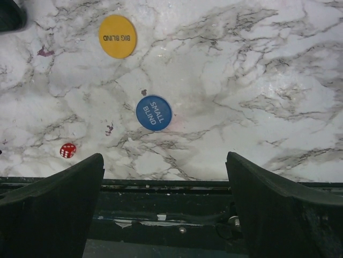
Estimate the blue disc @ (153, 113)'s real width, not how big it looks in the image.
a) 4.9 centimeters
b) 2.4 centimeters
a) 4.9 centimeters
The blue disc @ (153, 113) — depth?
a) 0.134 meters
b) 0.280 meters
b) 0.280 meters
